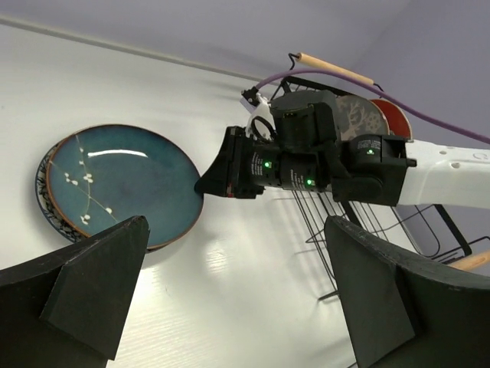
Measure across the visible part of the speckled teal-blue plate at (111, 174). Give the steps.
Physical size: about 20.9 cm
Edges: (47, 168), (203, 200)
Apparent size = sqrt((203 - 47)^2 + (200 - 168)^2) = 159 px
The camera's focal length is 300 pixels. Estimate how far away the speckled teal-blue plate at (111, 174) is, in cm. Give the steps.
Depth = focal length * physical size / apparent size = 300 * 20.9 / 159 = 39.4 cm
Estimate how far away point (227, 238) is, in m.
0.491
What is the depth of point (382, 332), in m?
0.090
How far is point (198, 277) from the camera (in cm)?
42.8
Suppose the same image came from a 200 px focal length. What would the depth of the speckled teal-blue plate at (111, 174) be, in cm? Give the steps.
Depth = focal length * physical size / apparent size = 200 * 20.9 / 159 = 26.3 cm
